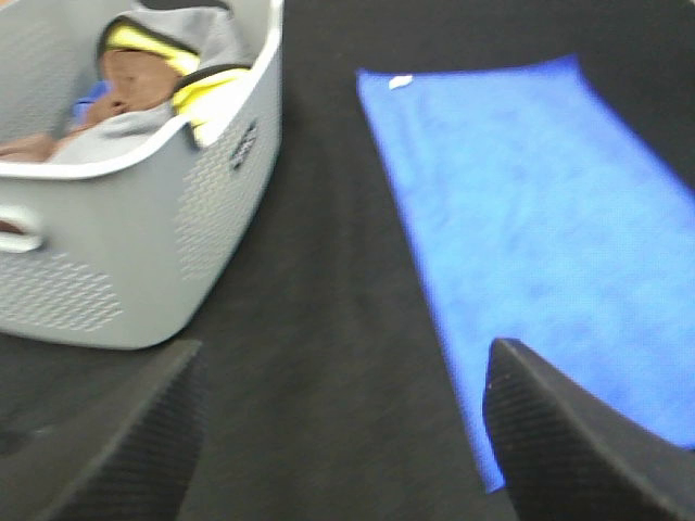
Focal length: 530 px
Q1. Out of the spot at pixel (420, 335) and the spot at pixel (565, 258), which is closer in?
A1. The spot at pixel (420, 335)

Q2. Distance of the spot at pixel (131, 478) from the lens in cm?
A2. 8.1 centimeters

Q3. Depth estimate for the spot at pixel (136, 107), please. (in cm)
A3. 57.0 centimeters

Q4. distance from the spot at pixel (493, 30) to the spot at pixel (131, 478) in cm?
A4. 92.4 centimeters

